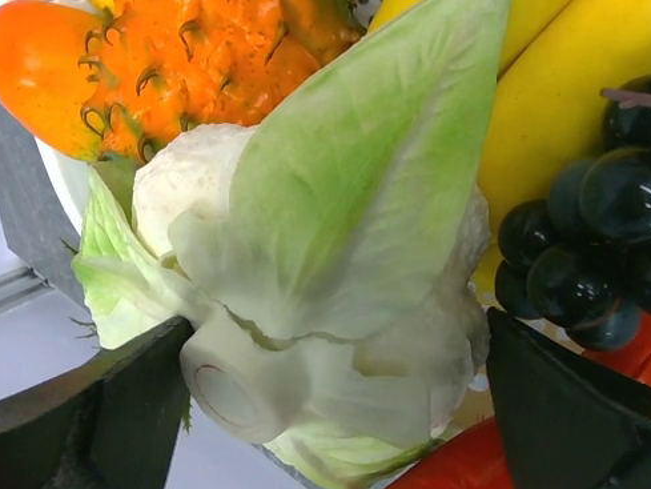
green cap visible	No
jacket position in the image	Jacket not visible
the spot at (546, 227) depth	113 millimeters
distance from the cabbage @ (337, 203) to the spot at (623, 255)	58 millimeters
